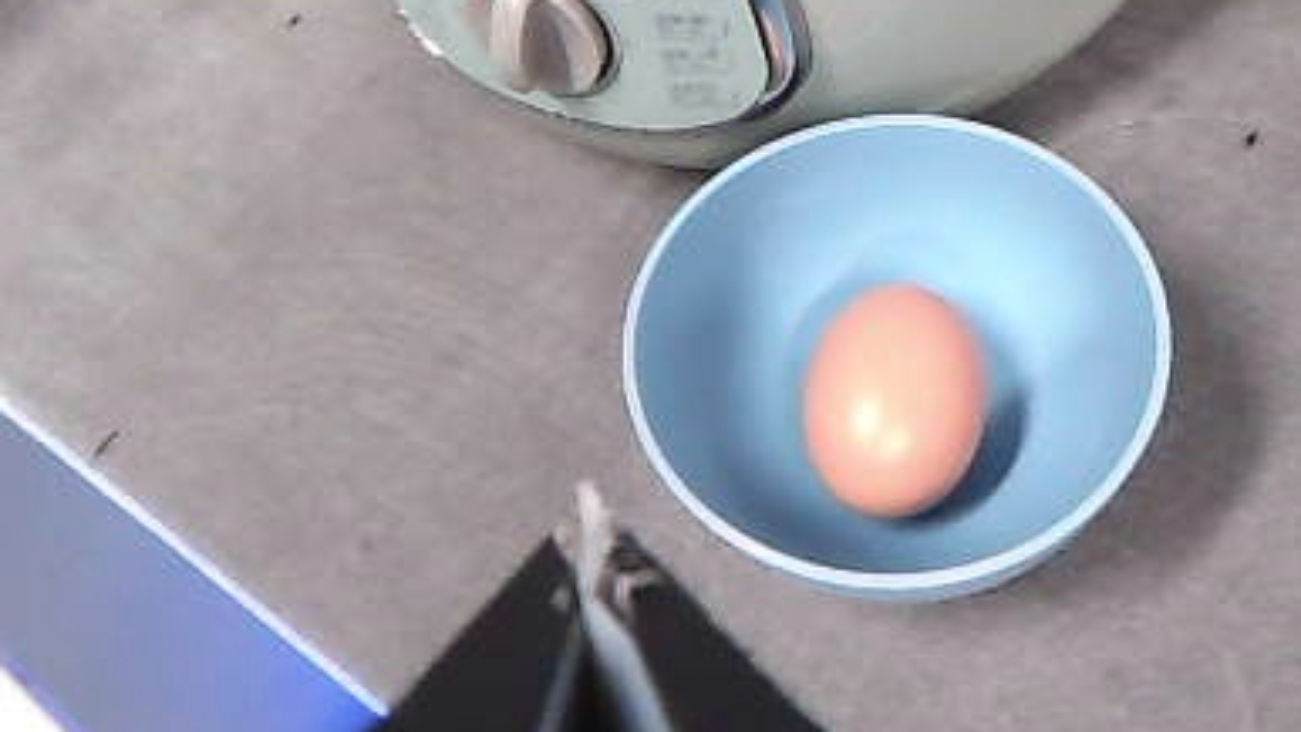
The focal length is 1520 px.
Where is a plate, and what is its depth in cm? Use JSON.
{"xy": [722, 436], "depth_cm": 37.4}
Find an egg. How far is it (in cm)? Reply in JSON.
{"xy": [901, 399], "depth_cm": 35.2}
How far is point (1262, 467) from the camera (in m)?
0.366
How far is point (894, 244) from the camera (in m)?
0.390
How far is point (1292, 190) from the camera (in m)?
0.401
